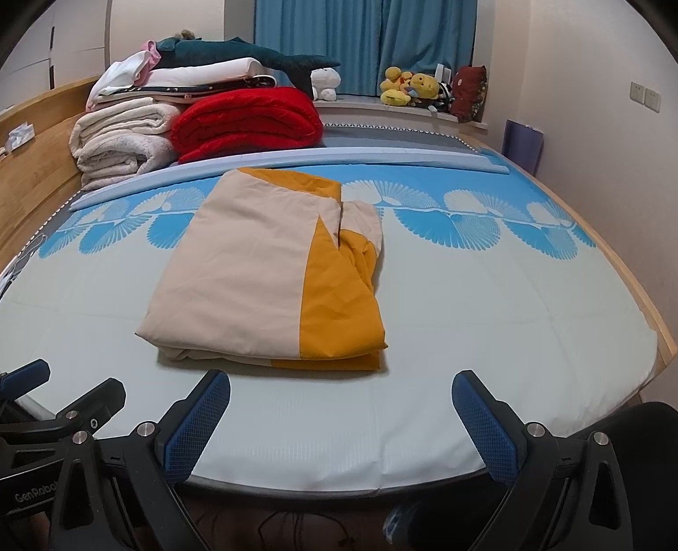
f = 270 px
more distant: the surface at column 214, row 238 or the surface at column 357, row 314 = the surface at column 214, row 238
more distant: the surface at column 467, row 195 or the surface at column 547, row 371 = the surface at column 467, row 195
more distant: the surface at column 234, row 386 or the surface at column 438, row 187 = the surface at column 438, row 187
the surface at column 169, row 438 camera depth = 0.063 meters
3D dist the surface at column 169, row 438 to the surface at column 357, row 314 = 0.230 meters
